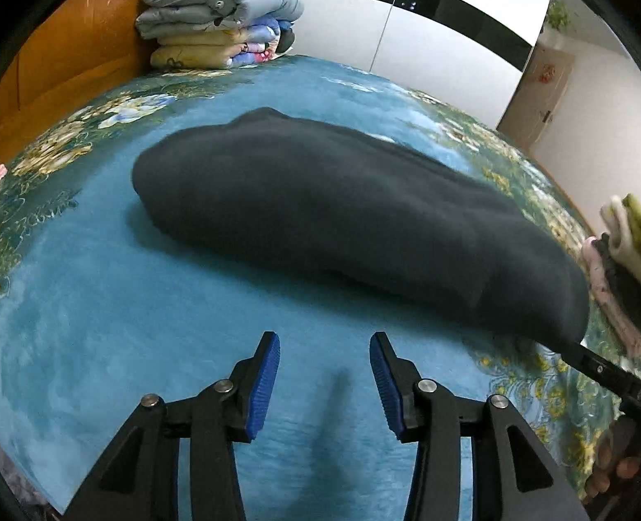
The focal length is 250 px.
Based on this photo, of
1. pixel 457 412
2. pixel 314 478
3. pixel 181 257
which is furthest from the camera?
pixel 181 257

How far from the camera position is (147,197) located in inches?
5.75

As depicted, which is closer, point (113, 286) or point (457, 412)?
point (457, 412)

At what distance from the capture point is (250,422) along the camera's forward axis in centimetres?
6.3

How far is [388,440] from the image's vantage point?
11.6cm

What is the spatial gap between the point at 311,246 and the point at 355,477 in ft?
0.45

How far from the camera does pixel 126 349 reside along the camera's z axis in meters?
0.11

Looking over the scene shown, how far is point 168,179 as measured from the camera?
0.14 metres

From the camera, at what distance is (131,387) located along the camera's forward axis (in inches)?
3.93

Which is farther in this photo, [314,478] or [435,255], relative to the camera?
[435,255]

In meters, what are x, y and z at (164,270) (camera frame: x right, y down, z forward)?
(-0.109, 0.006, 0.153)

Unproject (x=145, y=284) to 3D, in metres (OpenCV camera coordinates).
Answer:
(-0.120, 0.015, 0.142)

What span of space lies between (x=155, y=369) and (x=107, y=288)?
73 mm

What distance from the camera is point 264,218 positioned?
0.14 meters

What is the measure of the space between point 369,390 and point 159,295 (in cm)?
14.6

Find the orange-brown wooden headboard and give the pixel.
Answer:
[68, 73]

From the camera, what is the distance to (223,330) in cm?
13.9

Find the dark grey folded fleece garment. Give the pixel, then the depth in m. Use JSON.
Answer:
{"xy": [324, 213], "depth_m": 0.141}

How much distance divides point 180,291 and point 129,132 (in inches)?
12.87
